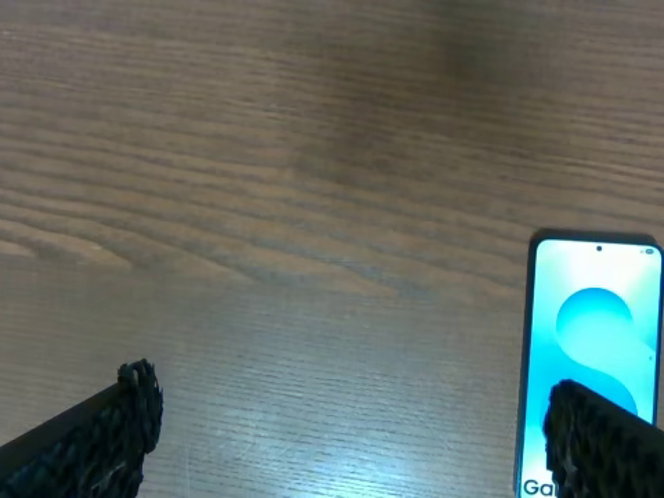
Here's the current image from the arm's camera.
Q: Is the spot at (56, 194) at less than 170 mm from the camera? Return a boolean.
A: False
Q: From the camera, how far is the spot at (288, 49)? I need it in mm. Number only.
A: 274
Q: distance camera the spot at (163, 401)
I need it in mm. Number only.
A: 275
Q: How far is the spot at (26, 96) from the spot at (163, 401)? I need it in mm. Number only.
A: 207
